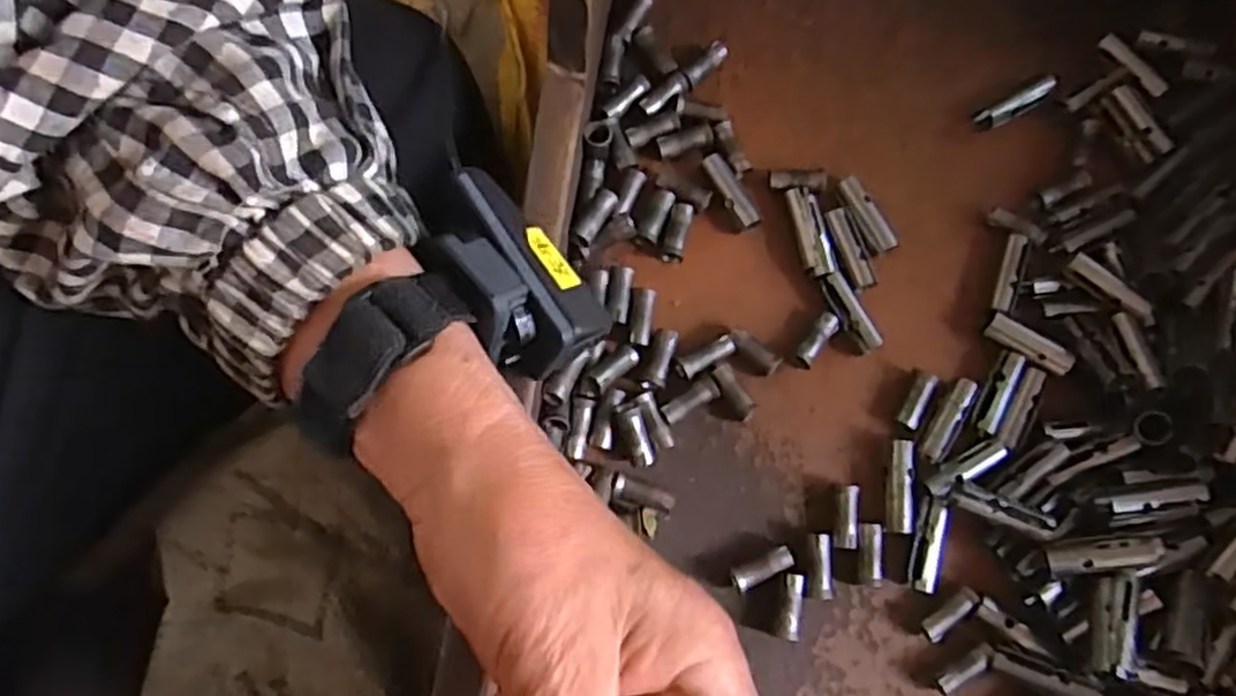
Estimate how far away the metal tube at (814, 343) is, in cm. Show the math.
Edge pixels: (835, 314), (796, 364)
Actual size ≈ 2.7 cm
Apparent size = √((835 - 796)² + (364 - 314)²) = 63 px
Focal length ≈ 790 px
Distance = focal length × actual size / apparent size = 790 × 2.7 / 63 = 33.9 cm
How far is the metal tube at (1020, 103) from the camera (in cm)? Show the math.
Edge pixels: (975, 126), (1059, 80)
Actual size ≈ 4.4 cm
Apparent size = √((1059 - 975)² + (126 - 80)²) = 96 px
Distance = focal length × actual size / apparent size = 790 × 4.4 / 96 = 36.2 cm
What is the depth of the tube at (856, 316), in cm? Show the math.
Edge pixels: (827, 274), (875, 348)
Actual size ≈ 3.8 cm
Apparent size = √((875 - 827)² + (348 - 274)²) = 88 px
Distance = focal length × actual size / apparent size = 790 × 3.8 / 88 = 34.1 cm
